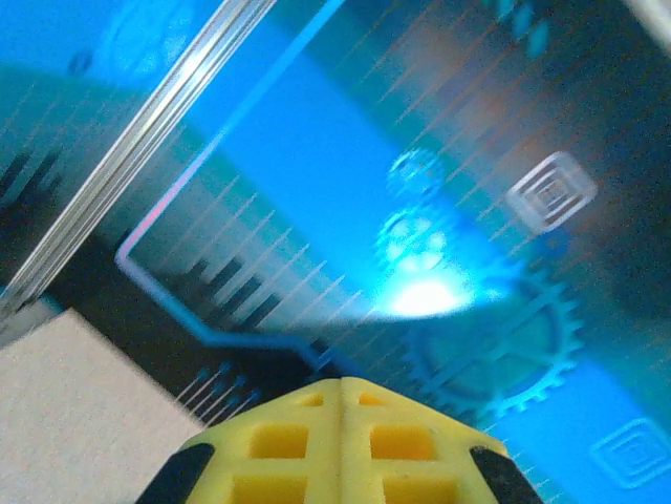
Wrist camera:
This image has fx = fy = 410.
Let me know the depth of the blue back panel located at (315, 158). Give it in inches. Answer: About 23.8in from the camera.
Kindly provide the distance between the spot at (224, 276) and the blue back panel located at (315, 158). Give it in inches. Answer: It comes to 9.6in.
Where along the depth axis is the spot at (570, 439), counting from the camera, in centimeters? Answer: About 69.3cm from the camera.
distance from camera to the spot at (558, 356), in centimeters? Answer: I'd say 65.7cm.
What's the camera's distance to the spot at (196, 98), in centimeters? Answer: Approximately 59.1cm.
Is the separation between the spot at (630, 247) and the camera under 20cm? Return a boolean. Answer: False
